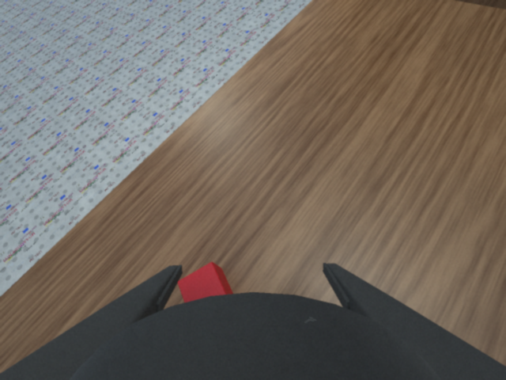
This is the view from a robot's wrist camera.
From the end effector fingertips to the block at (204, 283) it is 9.3 centimetres.
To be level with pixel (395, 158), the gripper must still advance 14.8 centimetres.
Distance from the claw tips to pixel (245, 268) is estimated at 11.4 centimetres.
